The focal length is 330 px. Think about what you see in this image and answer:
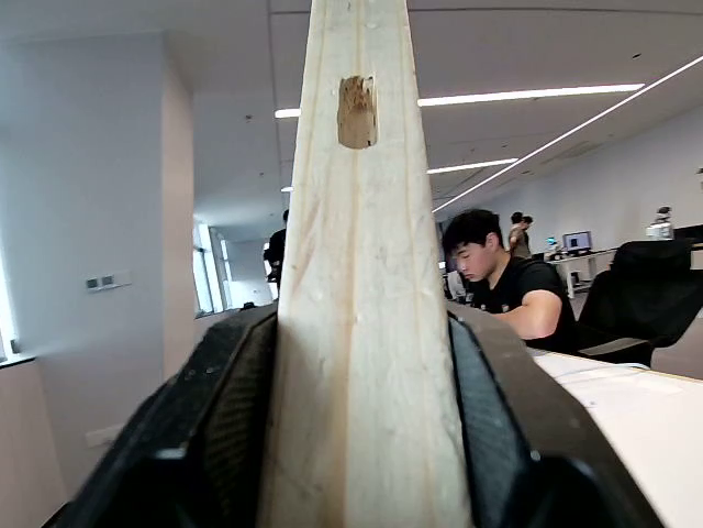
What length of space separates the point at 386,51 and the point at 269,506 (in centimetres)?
13.6

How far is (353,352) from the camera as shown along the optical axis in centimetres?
7.4

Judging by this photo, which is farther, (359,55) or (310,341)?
(359,55)

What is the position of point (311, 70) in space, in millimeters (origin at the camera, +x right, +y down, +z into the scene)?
(-16, -74, 114)

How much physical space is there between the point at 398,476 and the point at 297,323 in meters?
0.038

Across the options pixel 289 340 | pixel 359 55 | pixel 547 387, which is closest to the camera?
pixel 547 387

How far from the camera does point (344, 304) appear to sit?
79 mm

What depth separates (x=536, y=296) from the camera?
101.3 centimetres

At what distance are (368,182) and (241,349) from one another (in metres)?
0.057

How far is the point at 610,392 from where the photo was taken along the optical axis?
2.160ft

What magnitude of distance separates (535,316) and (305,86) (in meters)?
1.023

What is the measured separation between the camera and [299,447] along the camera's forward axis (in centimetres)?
6.7

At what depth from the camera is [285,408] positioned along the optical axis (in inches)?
2.78

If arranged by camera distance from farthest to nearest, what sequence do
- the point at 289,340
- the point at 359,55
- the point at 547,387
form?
the point at 359,55
the point at 289,340
the point at 547,387

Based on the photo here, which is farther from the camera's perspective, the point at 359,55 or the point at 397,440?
the point at 359,55

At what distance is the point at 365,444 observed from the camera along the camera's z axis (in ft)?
0.218

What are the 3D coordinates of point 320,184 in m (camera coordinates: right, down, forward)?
(-0.011, -0.029, 0.094)

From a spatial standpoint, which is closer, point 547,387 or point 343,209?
point 547,387

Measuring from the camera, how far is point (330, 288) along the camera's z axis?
81 millimetres

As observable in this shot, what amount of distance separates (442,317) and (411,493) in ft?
0.117

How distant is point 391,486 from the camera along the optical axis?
6.3cm

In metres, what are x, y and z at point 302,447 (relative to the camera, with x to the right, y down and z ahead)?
(-0.011, 0.032, 0.067)
